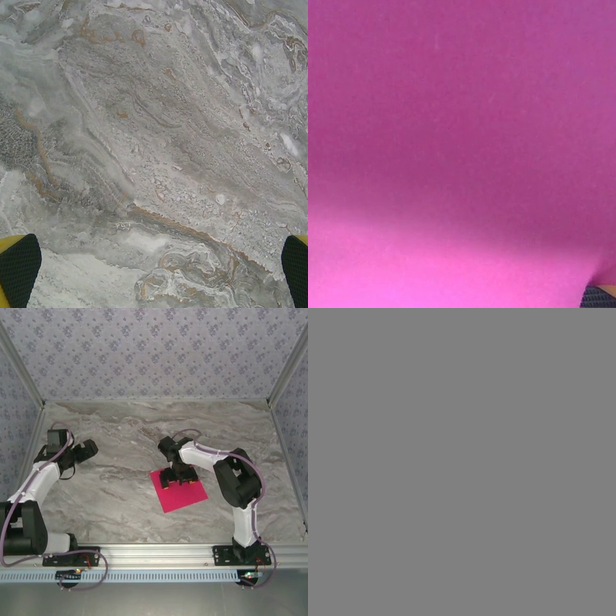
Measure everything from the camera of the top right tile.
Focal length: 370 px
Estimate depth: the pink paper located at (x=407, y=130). 2.8 inches
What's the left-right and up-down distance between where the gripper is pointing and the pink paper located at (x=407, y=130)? 0.0 inches left and 1.9 inches up
